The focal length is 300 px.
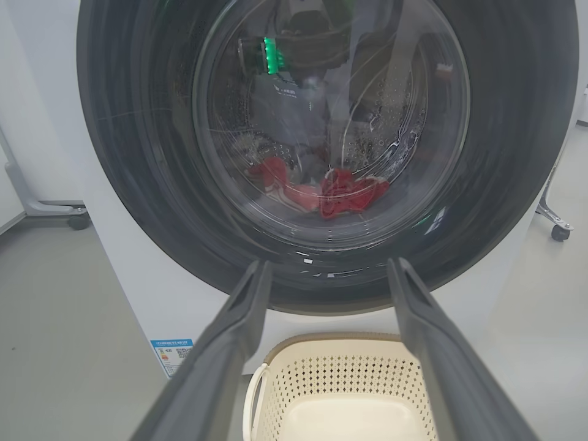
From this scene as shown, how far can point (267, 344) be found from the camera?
494 millimetres

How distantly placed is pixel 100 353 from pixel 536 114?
728 mm

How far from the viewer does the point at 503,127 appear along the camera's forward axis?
304mm

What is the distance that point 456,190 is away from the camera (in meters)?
0.36

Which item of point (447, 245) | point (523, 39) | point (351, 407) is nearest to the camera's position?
point (523, 39)

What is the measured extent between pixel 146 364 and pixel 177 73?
0.48 meters

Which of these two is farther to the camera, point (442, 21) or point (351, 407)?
point (351, 407)

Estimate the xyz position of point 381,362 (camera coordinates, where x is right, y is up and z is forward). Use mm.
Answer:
(147, -238, 478)

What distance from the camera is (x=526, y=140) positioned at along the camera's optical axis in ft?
0.97

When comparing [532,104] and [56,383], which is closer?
[532,104]

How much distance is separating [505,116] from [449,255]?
17.4 cm

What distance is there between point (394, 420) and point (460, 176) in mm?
411

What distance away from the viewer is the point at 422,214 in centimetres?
39.1

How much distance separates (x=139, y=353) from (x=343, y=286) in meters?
0.40

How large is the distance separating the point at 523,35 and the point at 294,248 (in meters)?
0.35

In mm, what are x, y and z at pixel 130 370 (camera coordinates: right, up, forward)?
(-282, -259, 524)

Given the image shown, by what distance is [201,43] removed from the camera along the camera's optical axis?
1.050 ft

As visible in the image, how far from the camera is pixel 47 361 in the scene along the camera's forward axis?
51.0 cm

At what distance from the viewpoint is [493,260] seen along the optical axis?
416 millimetres

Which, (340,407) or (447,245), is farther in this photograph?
(340,407)

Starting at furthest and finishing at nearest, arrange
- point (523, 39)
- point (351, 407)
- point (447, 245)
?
point (351, 407)
point (447, 245)
point (523, 39)

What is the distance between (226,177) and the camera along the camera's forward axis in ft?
1.31

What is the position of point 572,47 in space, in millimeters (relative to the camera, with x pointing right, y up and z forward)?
(248, 157, 240)
